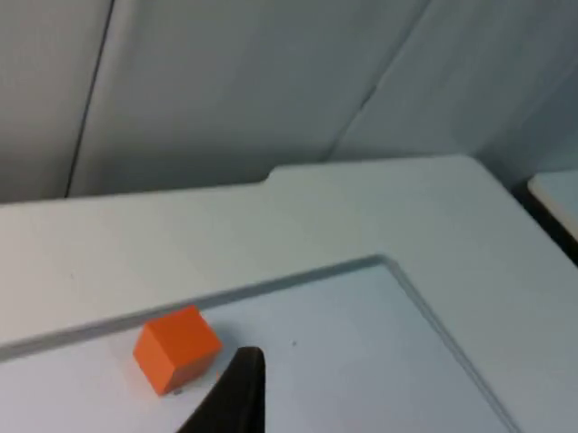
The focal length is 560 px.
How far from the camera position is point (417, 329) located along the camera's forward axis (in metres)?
0.67

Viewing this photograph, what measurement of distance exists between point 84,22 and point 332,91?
343 millimetres

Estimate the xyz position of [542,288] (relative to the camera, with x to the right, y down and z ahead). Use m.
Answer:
(0.392, 0.111, 0.867)

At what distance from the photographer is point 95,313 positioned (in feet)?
1.70

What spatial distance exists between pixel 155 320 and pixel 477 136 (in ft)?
2.56

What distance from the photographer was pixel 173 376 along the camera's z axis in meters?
0.45

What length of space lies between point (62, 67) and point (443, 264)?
0.55m

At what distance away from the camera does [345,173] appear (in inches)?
34.48

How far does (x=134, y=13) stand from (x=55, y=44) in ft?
0.25

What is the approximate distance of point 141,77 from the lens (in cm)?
58.8

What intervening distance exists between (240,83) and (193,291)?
9.91 inches

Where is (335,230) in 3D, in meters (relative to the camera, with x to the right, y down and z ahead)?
(0.064, 0.019, 0.764)

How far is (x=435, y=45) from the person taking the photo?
786mm

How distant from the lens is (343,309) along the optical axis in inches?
25.43

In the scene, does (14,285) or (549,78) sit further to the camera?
(549,78)

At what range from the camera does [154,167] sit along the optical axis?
70.5 centimetres

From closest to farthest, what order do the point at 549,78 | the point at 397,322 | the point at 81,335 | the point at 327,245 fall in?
the point at 81,335
the point at 397,322
the point at 327,245
the point at 549,78

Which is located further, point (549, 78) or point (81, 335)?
point (549, 78)

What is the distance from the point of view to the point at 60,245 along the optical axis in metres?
0.56

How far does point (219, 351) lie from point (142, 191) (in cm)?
32.4

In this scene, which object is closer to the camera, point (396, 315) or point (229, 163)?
point (396, 315)

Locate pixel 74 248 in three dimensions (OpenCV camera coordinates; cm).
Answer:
(-21.6, 3.2, 56.6)

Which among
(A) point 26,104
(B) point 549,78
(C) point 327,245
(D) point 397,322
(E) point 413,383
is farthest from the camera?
(B) point 549,78
